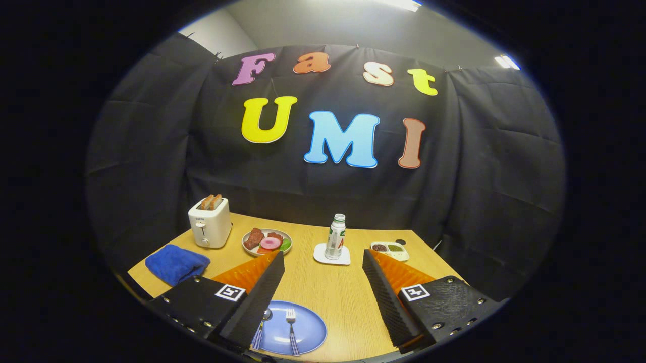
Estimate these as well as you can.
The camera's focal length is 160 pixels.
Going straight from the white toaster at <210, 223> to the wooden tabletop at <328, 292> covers 16.9 inches.
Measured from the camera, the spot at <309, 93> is 25.9 inches away.
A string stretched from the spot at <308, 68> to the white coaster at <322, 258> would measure 38.9 inches.
